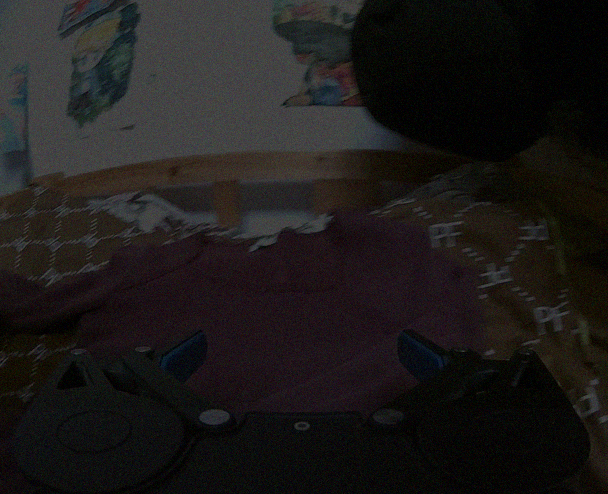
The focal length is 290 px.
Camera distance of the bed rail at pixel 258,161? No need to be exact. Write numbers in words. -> Fifty centimetres
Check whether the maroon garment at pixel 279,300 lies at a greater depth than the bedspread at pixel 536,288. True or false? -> True
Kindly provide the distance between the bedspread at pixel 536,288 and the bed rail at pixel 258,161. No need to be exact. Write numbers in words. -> Forty-five centimetres
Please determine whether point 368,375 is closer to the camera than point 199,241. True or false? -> True
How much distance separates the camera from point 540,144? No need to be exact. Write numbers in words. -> Thirty-six centimetres
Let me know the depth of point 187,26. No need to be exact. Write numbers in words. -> Forty-eight centimetres
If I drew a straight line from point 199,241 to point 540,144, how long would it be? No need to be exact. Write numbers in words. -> Fifty-seven centimetres
